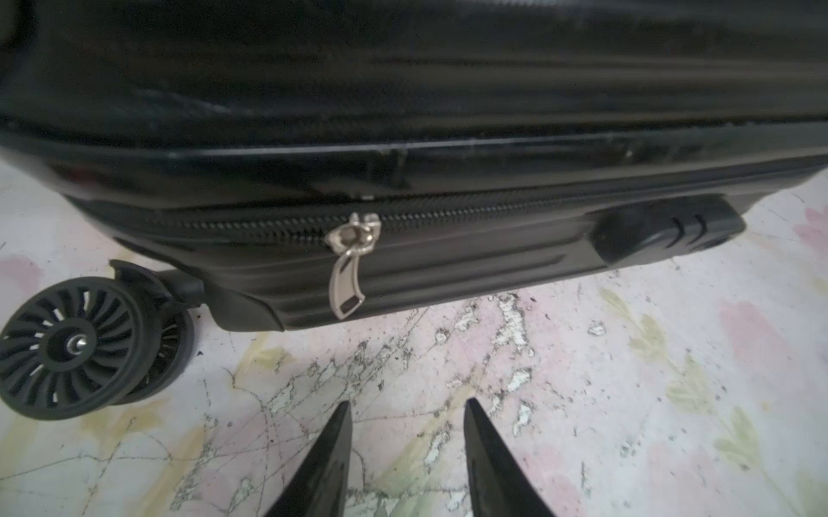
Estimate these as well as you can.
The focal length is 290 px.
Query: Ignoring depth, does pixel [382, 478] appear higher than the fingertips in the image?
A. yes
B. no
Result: B. no
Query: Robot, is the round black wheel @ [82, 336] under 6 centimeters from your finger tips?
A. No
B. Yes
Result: A. No
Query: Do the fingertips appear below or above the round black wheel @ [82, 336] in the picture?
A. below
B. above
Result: A. below
